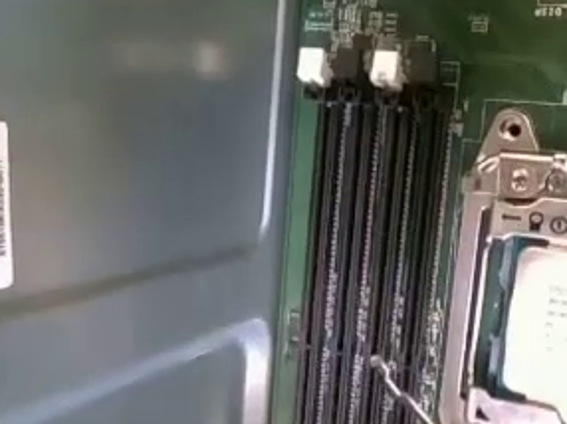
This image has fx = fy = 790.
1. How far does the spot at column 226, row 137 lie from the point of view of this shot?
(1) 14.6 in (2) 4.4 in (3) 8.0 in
(3)
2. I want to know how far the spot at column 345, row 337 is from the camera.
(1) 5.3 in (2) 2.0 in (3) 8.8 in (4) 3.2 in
(3)
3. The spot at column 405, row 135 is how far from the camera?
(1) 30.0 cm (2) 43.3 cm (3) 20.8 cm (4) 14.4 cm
(3)
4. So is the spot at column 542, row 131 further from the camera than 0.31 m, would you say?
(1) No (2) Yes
(1)
